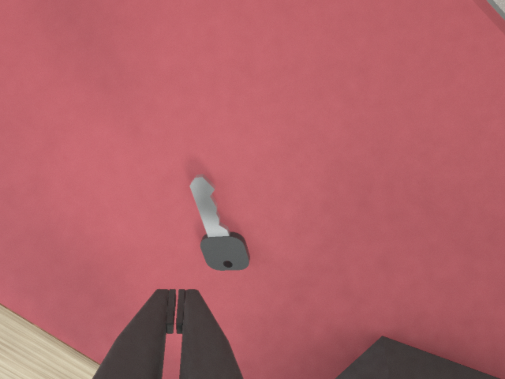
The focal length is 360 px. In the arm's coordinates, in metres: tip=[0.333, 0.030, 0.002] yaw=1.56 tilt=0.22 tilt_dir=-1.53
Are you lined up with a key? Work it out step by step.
Key: pixel (218, 233)
Going straight down, the gripper lands at: (195, 244)
Gap right in the image: about 0.010 m
Gap up in the image: about 0.010 m
Image right, in the arm's axes = (cos(yaw), sin(yaw)) = (cos(1.56), sin(1.56)) = (0.011, 1.000)
Image up, in the arm's axes = (-sin(yaw), cos(yaw)) = (-1.000, 0.011)
Move = gap right * image right + gap up * image up = 0.010 * (0.011, 1.000) + 0.010 * (-1.000, 0.011) = (-0.010, 0.010) m
Target = tip + move = (0.333, 0.030) + (-0.010, 0.010) = (0.323, 0.040) m
Length of the move = sqrt((-0.010)^2 + 0.010^2) = 0.014 m
Lined up (within 0.02 m)? 0.014 < 0.02, so yes
